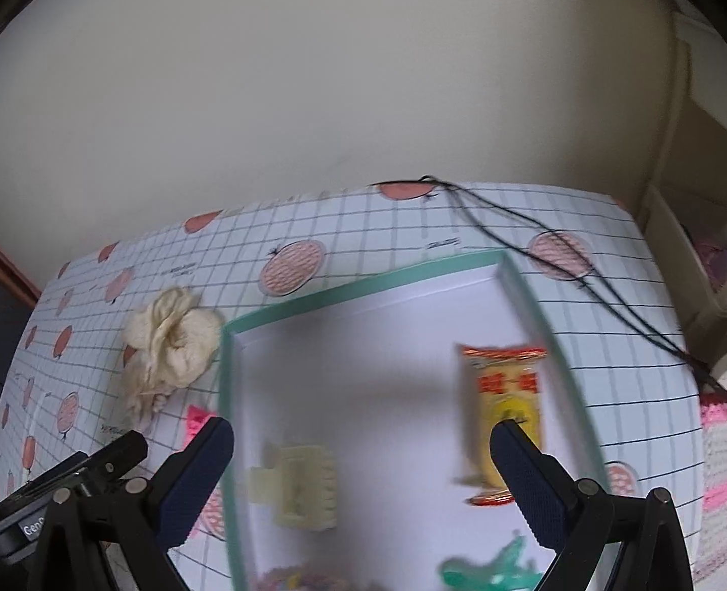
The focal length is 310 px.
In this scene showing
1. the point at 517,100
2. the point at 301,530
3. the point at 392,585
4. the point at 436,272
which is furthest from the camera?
the point at 517,100

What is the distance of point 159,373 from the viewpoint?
0.694 ft

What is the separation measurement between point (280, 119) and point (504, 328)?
362mm

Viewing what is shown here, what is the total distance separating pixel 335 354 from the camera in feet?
0.758

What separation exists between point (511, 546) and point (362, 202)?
0.350 meters

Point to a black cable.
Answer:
(581, 267)

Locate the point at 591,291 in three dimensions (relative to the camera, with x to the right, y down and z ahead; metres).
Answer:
(0.199, -0.008, 0.216)

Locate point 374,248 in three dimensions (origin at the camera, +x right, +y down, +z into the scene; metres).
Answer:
(0.011, -0.045, 0.296)

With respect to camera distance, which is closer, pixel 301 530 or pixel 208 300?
pixel 301 530

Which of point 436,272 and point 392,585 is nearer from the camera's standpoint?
point 392,585

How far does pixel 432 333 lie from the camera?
225 mm

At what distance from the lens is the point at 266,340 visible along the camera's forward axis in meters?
0.252

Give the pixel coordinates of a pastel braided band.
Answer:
(297, 583)

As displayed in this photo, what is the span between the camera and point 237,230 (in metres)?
0.373

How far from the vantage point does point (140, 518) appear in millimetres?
42

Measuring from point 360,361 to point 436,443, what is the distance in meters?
0.082

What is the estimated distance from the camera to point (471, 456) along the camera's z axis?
6.56 inches

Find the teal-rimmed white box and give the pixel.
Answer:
(233, 428)

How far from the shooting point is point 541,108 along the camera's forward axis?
0.289 meters

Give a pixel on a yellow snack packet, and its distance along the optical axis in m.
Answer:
(502,413), 0.155 m

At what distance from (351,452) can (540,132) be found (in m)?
0.420

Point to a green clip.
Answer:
(490, 579)
